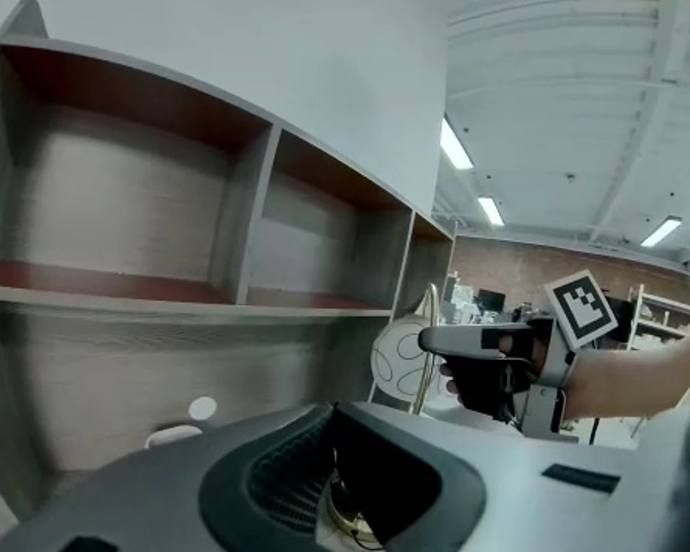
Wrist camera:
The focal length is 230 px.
What is the depth value of pixel (478, 355)?
1) 0.435 m
2) 0.094 m
3) 0.044 m
4) 0.203 m
4
Report the depth difference of pixel (490, 151) with respect to pixel (310, 309).
1) 1.373 m
2) 2.371 m
2
What depth would a depth sensor at the camera report for pixel (459, 340)?
1) 0.216 m
2) 0.308 m
3) 0.152 m
1
what's the gap in depth from pixel (154, 202) to pixel (518, 231)
1) 4.044 m
2) 7.340 m
3) 2.228 m
4) 1.227 m
1
What depth would a depth sensor at the camera report for pixel (403, 110)?
1) 0.392 m
2) 0.622 m
2
Please give distance of pixel (478, 355) from pixel (403, 110).
1) 0.483 m
2) 0.710 m
2
Find the distance between pixel (518, 231) and pixel (154, 202).
1) 5.663 m
2) 8.857 m
1
